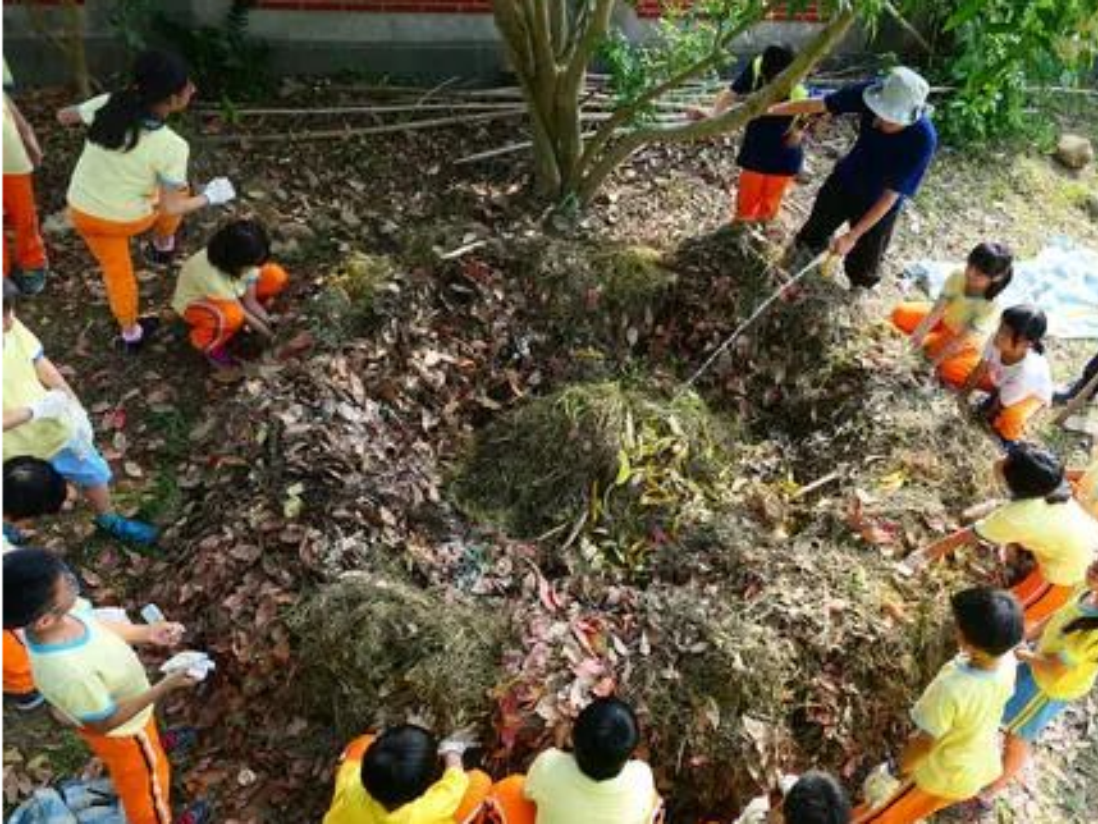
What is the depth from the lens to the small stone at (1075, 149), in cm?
902.3
